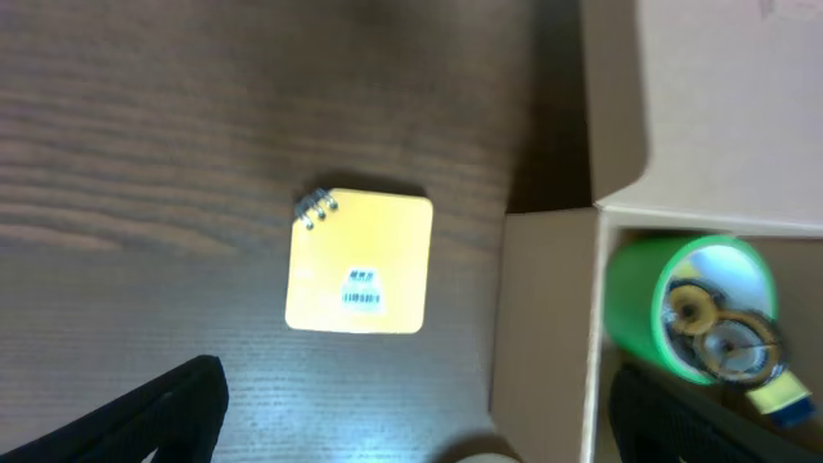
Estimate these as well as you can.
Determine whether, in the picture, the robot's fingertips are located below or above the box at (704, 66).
Below.

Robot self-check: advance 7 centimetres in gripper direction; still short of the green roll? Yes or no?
Yes.

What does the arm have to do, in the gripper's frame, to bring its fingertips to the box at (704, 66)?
Right by 14.4 centimetres; up by 5.6 centimetres; forward by 15.1 centimetres.

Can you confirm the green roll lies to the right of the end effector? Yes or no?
Yes.

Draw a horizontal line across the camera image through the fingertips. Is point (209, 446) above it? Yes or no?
No.

